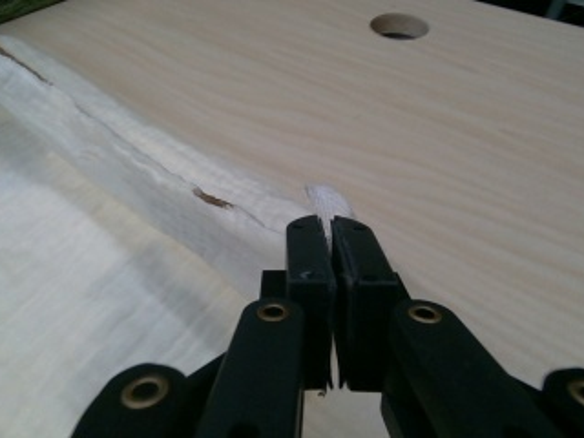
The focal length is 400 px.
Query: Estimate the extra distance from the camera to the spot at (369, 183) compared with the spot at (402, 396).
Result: Roughly 15.1 centimetres farther from the camera.
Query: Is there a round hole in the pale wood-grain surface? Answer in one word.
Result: Yes
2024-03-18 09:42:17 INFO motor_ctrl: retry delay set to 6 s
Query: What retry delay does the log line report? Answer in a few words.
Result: 6 s
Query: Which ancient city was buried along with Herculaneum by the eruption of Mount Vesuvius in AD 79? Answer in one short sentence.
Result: The city was Pompeii.
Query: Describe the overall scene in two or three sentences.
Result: A black two-fingered gripper reaches in from the bottom of the view over a pale wood-grain surface. A whitish cloth with a few brown marks along a crease covers the left side. A round hole can be seen in the surface near the top.
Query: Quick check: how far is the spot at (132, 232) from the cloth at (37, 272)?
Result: It comes to 4.7 centimetres.
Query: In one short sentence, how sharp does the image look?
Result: The image is somewhat soft and grainy, with little fine detail.
